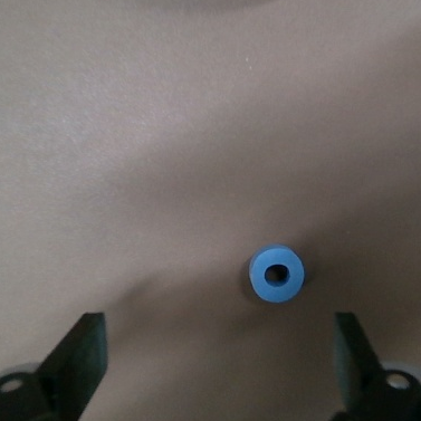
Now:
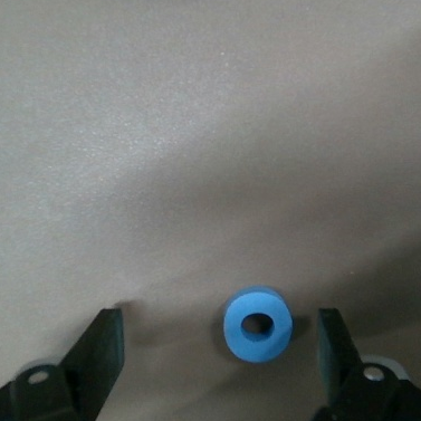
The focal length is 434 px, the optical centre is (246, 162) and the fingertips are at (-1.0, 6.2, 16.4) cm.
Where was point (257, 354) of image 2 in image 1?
[277, 296]
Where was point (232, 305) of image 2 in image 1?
[257, 259]
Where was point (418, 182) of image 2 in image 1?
[397, 161]
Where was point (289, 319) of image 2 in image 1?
[301, 268]
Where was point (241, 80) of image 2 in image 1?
[262, 81]
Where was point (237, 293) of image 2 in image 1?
[258, 250]
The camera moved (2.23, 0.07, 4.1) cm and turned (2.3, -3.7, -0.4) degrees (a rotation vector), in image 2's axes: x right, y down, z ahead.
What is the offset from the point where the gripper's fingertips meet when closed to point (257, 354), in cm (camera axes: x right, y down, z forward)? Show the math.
Same point in image 1: (277, 296)
Lens distortion: small
With the camera's turn undone = (277, 296) rotated by (-2.3, 3.7, 0.4) degrees = (305, 317)
Shift in x = 305 - 257 = 48 px
Pixels from centre = 305 - 246 = 59 px
Depth = (focal length * move right - pixels from centre * move ahead) / shift = (434 * 2.23 - 59 * 4.1) / 48 = (967.82 - 241.9) / 48 = 725.92 / 48 = 15.1 cm
Right of the camera = (x - centre x) * depth / focal length = (257 - 246) * 15.1 / 434 = 0.4 cm
Down from the camera = (y - centre y) * depth / focal length = (354 - 162) * 15.1 / 434 = 6.7 cm
From the fingertips = (right, down, depth) - fingertips = (0.4, 6.7, 15.1) - (-1.0, 6.2, 16.4) = (1.4, 0.5, -1.3) cm
Would closing now pinch that exact spot? yes
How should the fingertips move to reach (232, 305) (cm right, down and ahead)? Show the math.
Same point in image 1: (257, 259)
Lens distortion: small
With the camera's turn undone = (257, 259) rotated by (-2.3, 3.7, 0.4) degrees = (285, 278)
Shift in x = 285 - 232 = 53 px
Pixels from centre = 285 - 246 = 39 px
Depth = (focal length * move right - pixels from centre * move ahead) / shift = (434 * 2.23 - 39 * 4.1) / 53 = (967.82 - 159.9) / 53 = 807.92 / 53 = 15.2 cm
Right of the camera = (x - centre x) * depth / focal length = (232 - 246) * 15.2 / 434 = -0.5 cm
Down from the camera = (y - centre y) * depth / focal length = (305 - 162) * 15.2 / 434 = 5.0 cm
From the fingertips = (right, down, depth) - fingertips = (-0.5, 5.0, 15.2) - (-1.0, 6.2, 16.4) = (0.5, -1.2, -1.2) cm
Would closing now pinch that exact spot? maybe
